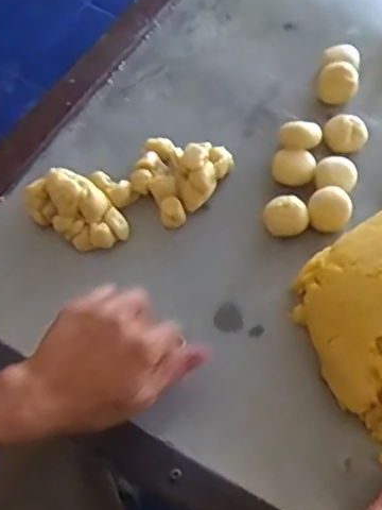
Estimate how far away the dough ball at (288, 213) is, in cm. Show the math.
Endpoints: (262, 216), (309, 216)
Actual size ≈ 4.3 cm
Size in pixels = 309 - 262 = 47 px
Focal length ≈ 620 px
Distance from the camera = focal length · actual size / size in pixels = 620 · 4.3 / 47 = 56.7 cm
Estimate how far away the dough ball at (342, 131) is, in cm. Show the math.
Endpoints: (323, 134), (368, 134)
Actual size ≈ 4.4 cm
Size in pixels = 368 - 323 = 45 px
Distance from the camera = focal length · actual size / size in pixels = 620 · 4.4 / 45 = 60.6 cm
